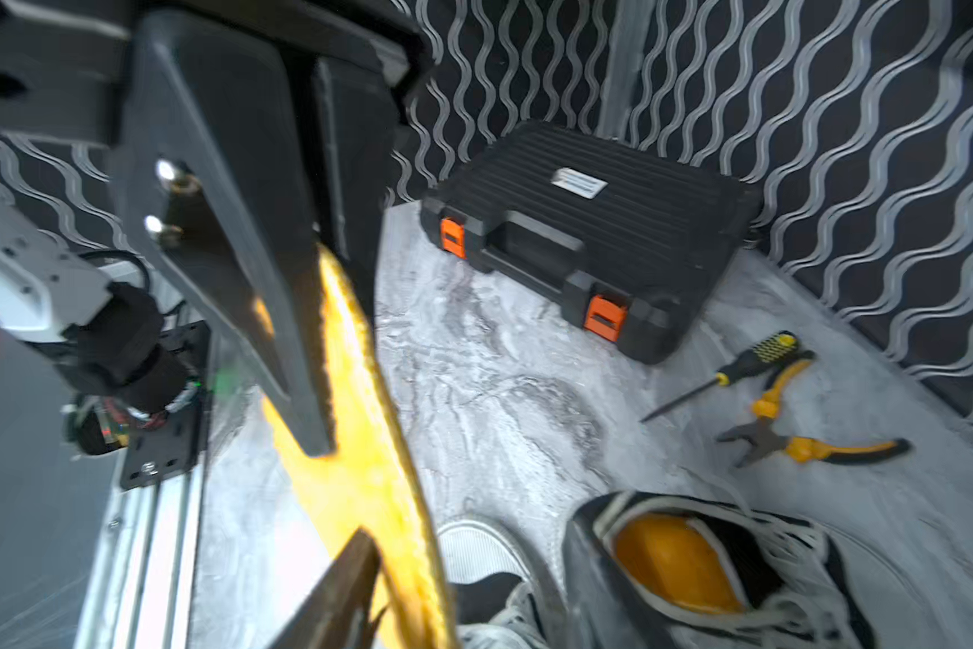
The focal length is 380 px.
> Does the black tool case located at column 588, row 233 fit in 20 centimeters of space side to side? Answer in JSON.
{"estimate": false}
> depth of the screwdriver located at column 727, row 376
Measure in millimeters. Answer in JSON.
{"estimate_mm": 396}
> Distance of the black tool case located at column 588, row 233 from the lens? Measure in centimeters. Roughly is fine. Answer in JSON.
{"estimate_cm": 45}
